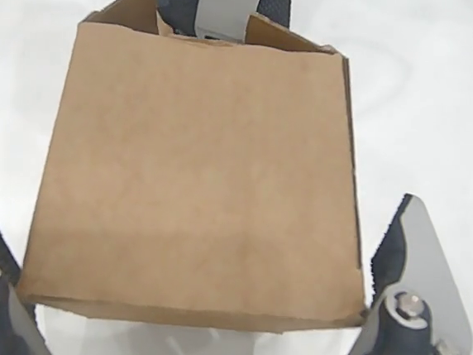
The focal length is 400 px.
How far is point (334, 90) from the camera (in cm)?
12.0
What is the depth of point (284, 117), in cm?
11.3
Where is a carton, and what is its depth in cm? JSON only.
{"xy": [198, 190], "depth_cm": 10.0}
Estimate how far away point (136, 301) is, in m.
0.09
